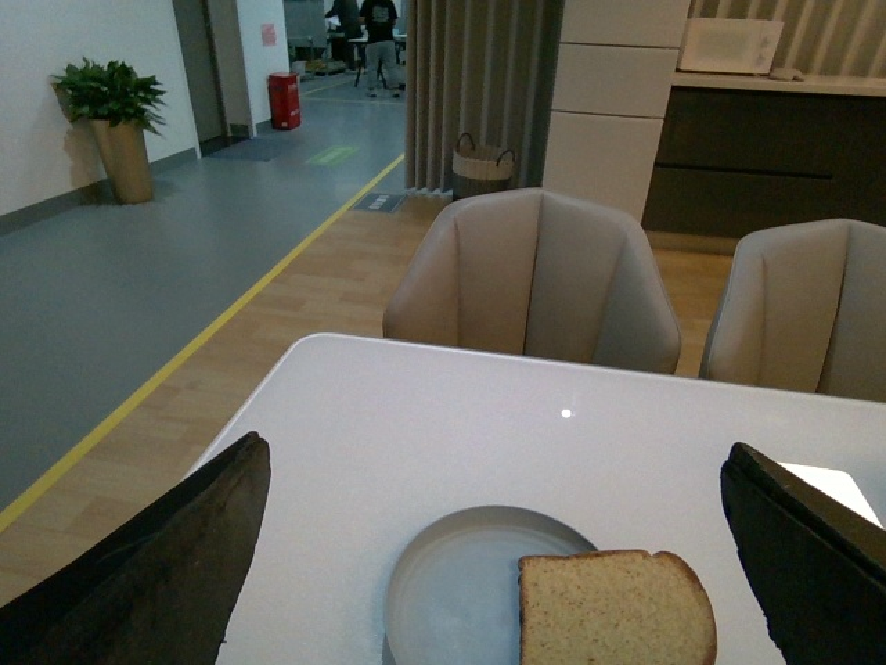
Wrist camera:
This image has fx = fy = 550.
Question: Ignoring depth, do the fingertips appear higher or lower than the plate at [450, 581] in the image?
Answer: higher

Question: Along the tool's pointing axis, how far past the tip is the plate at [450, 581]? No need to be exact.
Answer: 9 in

